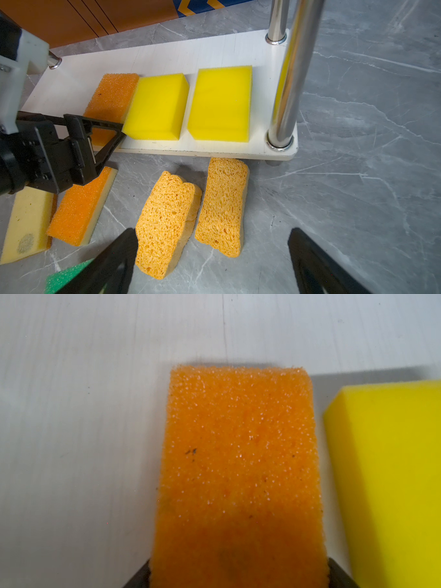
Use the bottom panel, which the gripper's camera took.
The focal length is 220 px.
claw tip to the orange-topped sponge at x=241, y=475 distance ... 1.6 inches.
